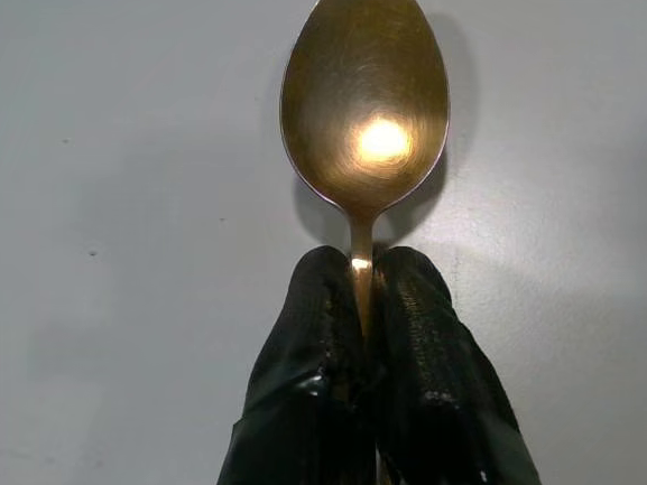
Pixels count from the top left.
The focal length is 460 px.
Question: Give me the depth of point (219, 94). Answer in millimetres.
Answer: 137

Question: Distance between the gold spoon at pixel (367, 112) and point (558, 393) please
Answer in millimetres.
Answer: 75

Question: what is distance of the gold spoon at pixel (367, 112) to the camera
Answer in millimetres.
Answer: 107

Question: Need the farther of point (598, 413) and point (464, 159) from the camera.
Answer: point (464, 159)

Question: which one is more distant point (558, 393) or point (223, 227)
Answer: point (223, 227)

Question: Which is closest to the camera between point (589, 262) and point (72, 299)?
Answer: point (589, 262)

